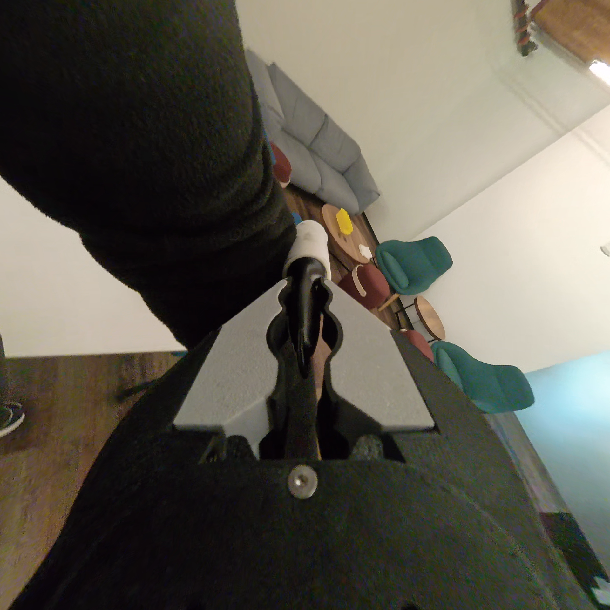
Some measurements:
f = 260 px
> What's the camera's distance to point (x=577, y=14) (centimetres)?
269 cm
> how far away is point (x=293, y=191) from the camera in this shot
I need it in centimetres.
326 cm
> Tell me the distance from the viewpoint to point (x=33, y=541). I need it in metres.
0.79 m
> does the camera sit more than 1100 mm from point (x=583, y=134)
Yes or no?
yes
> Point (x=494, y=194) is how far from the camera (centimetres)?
311 cm
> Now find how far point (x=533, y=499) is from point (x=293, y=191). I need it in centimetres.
545 cm
